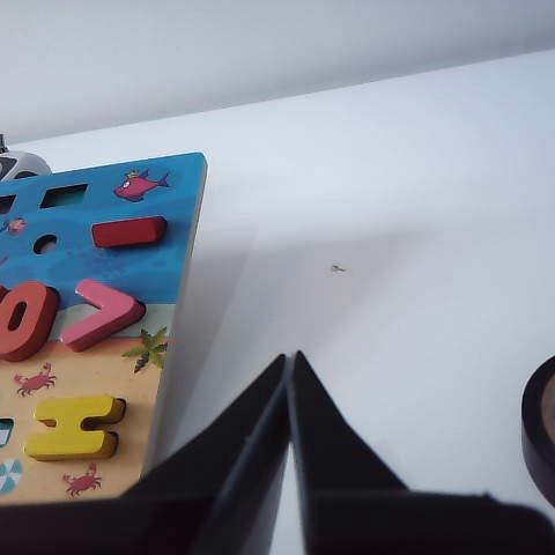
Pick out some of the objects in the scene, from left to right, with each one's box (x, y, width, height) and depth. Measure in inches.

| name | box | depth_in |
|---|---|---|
| yellow puzzle piece | [24, 394, 101, 67] | 7.9 |
| pink puzzle piece | [60, 279, 86, 73] | 8.9 |
| red puzzle piece | [91, 216, 75, 31] | 9.7 |

